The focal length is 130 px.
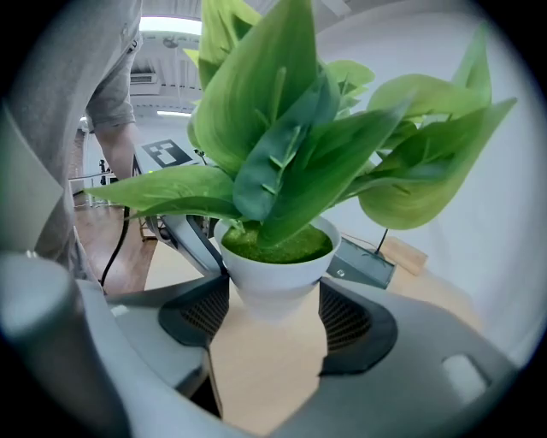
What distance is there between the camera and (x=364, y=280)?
0.270m

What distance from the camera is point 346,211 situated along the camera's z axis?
0.791 m

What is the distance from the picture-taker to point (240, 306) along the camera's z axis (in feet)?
0.746

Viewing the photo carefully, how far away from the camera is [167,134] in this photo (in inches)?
125.47

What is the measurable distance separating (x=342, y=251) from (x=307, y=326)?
0.242 m

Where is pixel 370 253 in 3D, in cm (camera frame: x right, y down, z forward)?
(31.8, 12.3, 35.8)

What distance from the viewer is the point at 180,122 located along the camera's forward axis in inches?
125.50

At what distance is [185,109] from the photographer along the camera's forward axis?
316.7 cm

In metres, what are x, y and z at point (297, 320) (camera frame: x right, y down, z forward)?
(0.047, 0.207, 0.213)

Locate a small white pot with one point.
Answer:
(278, 269)

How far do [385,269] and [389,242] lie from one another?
0.319 m

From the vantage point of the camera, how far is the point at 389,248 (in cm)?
48.2

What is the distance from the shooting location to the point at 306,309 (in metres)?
0.239
